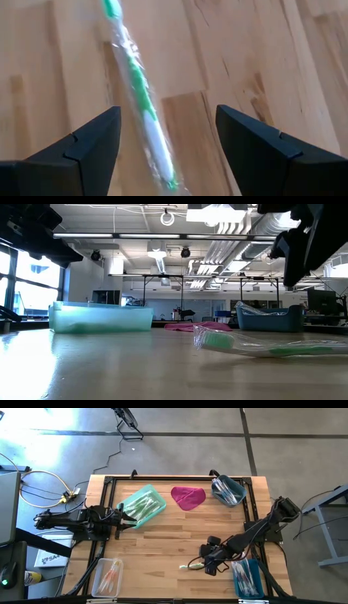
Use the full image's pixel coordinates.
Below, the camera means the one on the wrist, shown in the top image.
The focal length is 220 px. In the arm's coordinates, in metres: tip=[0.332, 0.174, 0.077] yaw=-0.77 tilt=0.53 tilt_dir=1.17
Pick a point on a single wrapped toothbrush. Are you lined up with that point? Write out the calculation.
Single wrapped toothbrush: pixel (138, 92)
Spot straight below the gripper: (183, 109)
Gap right in the image ≈ -0.040 m
Gap up in the image ≈ 0.015 m
Image right, in the arm's axes = (cos(yaw), sin(yaw)) = (cos(-0.77), sin(-0.77)) = (0.718, -0.696)
Image up, in the arm's axes = (-sin(yaw), cos(yaw)) = (0.696, 0.718)
Move = gap right × image right + gap up × image up = -0.040 × (0.718, -0.696) + 0.015 × (0.696, 0.718) = (-0.018, 0.039) m
Goal = tip + move = (0.332, 0.174) + (-0.018, 0.039) = (0.314, 0.213) m
Distance to move = √((-0.018)² + 0.039²) = 0.043 m
Lined up (within 0.02 m)? 0.043 ≥ 0.02, so no
